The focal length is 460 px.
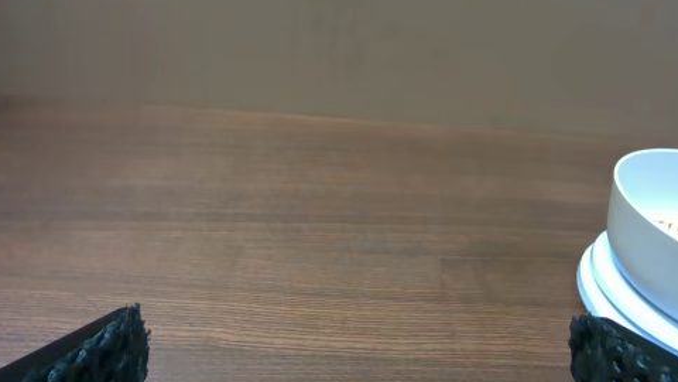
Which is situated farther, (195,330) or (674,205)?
(674,205)

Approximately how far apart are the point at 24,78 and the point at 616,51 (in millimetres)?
760

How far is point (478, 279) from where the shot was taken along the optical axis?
1.183 feet

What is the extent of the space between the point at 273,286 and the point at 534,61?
441 mm

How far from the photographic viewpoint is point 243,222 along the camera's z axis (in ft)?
1.35

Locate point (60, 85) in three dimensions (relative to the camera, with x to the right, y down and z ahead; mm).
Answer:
(-360, -137, 610)

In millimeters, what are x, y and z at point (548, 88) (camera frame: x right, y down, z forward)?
(279, -136, 585)

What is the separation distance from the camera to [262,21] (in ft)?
1.82

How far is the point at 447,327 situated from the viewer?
31.9cm

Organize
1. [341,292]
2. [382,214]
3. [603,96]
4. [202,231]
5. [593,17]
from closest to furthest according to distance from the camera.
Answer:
[341,292], [202,231], [382,214], [593,17], [603,96]

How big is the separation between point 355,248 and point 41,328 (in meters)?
0.22

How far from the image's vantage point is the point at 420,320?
0.32 metres

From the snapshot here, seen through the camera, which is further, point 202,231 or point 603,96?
point 603,96

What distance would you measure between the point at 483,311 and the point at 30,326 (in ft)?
1.00

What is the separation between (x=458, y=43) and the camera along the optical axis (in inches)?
21.98

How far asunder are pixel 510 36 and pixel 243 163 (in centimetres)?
35.9

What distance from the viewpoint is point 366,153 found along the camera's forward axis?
1.747ft

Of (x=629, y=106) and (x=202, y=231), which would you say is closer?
(x=202, y=231)

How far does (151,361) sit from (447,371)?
0.18m

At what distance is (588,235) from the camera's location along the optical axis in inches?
16.41

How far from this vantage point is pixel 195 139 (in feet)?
1.78

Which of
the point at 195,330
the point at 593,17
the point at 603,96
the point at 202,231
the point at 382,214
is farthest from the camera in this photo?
the point at 603,96

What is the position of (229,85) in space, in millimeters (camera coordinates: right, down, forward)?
(-141, -137, 601)
